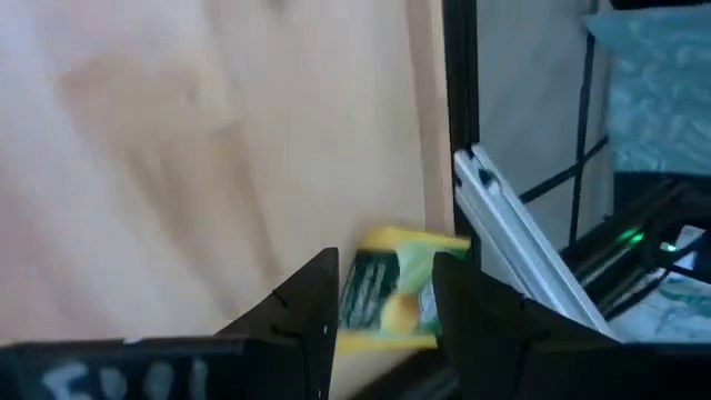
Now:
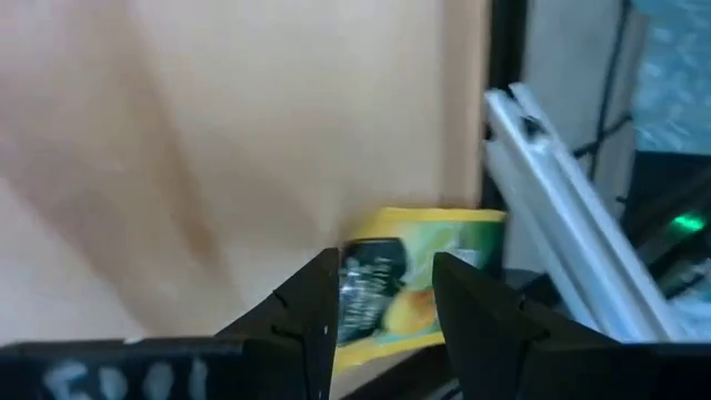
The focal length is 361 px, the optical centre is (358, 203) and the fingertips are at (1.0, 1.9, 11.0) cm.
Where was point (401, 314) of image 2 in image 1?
[394, 313]
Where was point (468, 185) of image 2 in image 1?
[447, 214]
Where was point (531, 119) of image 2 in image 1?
[486, 171]
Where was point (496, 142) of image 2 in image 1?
[462, 187]
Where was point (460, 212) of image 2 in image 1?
[439, 237]
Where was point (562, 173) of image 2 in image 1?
[510, 208]
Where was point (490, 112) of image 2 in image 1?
[456, 166]
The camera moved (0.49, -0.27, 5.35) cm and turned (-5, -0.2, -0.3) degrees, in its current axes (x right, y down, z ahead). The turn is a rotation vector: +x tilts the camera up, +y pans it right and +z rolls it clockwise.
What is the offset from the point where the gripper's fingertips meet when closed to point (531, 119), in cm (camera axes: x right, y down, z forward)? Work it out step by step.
Same point in image 1: (486, 171)
Lens distortion: small
Without the rotation = (486, 171) rotated by (5, 0.2, 0.3) degrees = (489, 140)
Disparity in x = 489 - 531 = -42 px
Pixels from centre = 489 - 358 = 131 px
Depth = (focal length * move right - pixels from centre * move ahead) / disparity = (361 * 0.49 - 131 * 5.35) / (-42) = (176.89 - 700.85) / (-42) = -523.96 / (-42) = 12.5 cm
Right of the camera = (x - centre x) * depth / focal length = (531 - 358) * 12.5 / 361 = 6.0 cm
Down from the camera = (y - centre y) * depth / focal length = (119 - 203) * 12.5 / 361 = -2.9 cm
From the fingertips = (right, down, depth) - fingertips = (6.0, -2.9, 12.5) - (1.0, 1.9, 11.0) = (5.0, -4.8, 1.5) cm
Between the fingers? no
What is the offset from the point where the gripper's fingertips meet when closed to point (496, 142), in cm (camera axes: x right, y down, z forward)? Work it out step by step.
Same point in image 1: (462, 187)
Lens distortion: small
Without the rotation = (462, 187) rotated by (5, 0.2, 0.3) degrees = (464, 156)
Disparity in x = 464 - 496 = -32 px
Pixels from centre = 464 - 358 = 106 px
Depth = (focal length * move right - pixels from centre * move ahead) / disparity = (361 * 0.49 - 106 * 5.35) / (-32) = (176.89 - 567.1) / (-32) = -390.21 / (-32) = 12.2 cm
Right of the camera = (x - centre x) * depth / focal length = (496 - 358) * 12.2 / 361 = 4.7 cm
Down from the camera = (y - centre y) * depth / focal length = (142 - 203) * 12.2 / 361 = -2.1 cm
From the fingertips = (right, down, depth) - fingertips = (4.7, -2.1, 12.2) - (1.0, 1.9, 11.0) = (3.7, -4.0, 1.2) cm
Between the fingers? no
